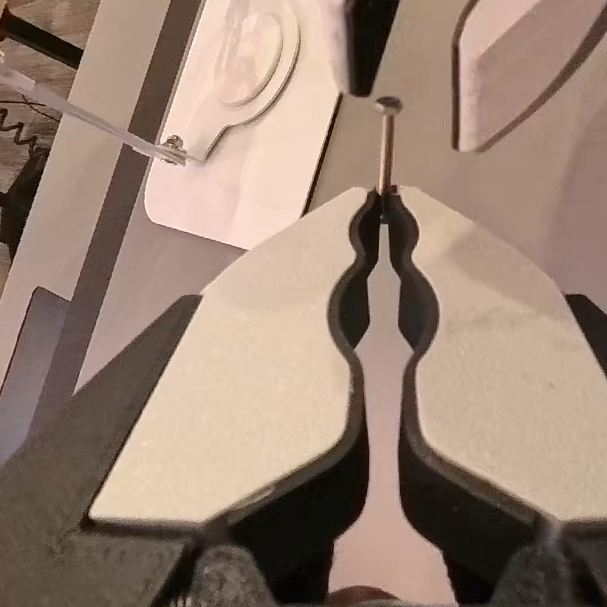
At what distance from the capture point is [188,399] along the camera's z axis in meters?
0.08

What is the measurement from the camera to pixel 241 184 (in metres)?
0.36

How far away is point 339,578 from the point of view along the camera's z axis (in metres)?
0.27

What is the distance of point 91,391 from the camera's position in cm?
8.4

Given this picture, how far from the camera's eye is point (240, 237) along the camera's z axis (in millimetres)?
352

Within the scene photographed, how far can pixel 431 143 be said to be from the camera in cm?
26.7

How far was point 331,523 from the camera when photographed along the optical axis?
0.248 feet
